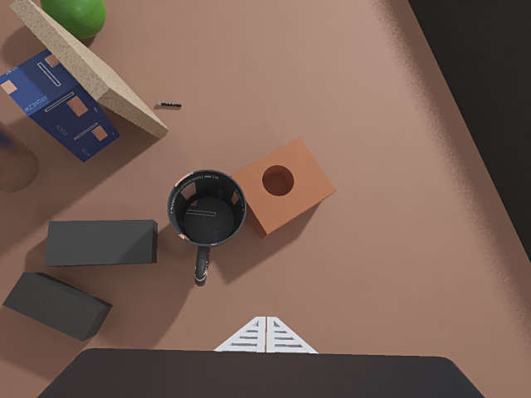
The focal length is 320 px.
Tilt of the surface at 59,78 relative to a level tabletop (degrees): 0
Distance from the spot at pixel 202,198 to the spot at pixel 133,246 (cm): 8.9
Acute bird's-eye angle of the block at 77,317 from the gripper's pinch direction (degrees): 24
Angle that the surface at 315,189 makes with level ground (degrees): 0
